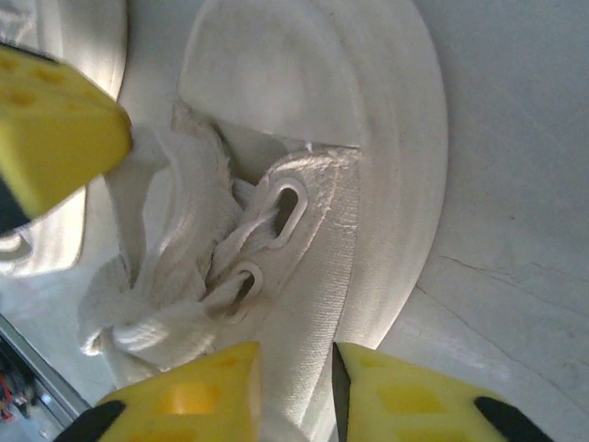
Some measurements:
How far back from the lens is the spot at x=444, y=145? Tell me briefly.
Around 12.3 centimeters.
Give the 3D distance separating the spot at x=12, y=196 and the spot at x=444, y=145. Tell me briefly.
It comes to 13.4 centimeters.
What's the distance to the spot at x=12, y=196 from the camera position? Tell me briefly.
I'd estimate 10.6 centimeters.
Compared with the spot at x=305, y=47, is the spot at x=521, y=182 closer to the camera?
nope
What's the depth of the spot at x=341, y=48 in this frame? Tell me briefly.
Somewhere near 9.6 centimeters.
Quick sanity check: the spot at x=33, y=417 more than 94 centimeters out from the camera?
nope
